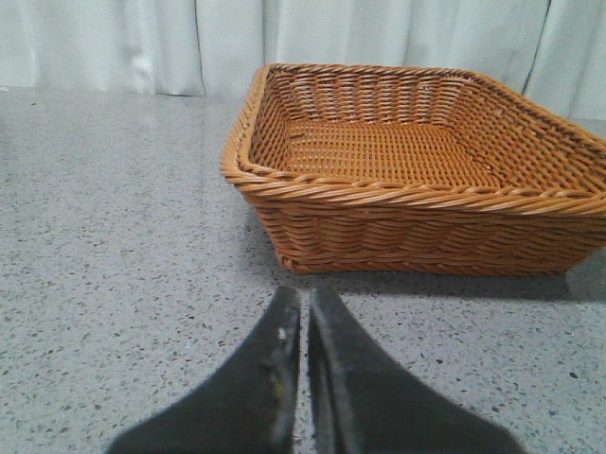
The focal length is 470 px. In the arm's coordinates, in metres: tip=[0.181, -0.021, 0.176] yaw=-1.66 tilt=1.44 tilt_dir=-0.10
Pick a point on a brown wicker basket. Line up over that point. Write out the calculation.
Brown wicker basket: at (407, 189)
Going straight down, the gripper lands: below the image
Error right in the image ≈ 0.051 m
Error up in the image ≈ 0.107 m
Image right, in the arm's axes = (cos(yaw), sin(yaw)) = (cos(-1.66), sin(-1.66)) = (-0.089, -0.996)
Image up, in the arm's axes = (-sin(yaw), cos(yaw)) = (0.996, -0.089)
Move = error right × image right + error up × image up = 0.051 × (-0.089, -0.996) + 0.107 × (0.996, -0.089) = (0.102, -0.060) m
Goal = tip + move = (0.181, -0.021) + (0.102, -0.060) = (0.283, -0.081) m
Distance to move = √(0.102² + (-0.060)²) = 0.118 m
Lined up to begin with (within 0.02 m)? 0.118 ≥ 0.02, so no
